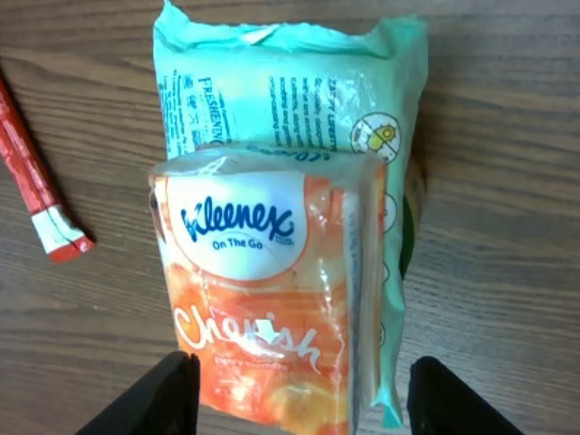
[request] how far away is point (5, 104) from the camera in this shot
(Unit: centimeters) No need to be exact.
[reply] 28 centimeters.
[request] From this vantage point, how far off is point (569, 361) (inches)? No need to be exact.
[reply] 9 inches.
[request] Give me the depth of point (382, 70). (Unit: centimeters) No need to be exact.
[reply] 11 centimeters.
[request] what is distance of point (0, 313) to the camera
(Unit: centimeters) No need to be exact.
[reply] 36 centimeters.
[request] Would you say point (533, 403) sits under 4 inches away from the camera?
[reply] Nope.
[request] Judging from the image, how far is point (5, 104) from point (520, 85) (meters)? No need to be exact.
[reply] 0.28 meters.
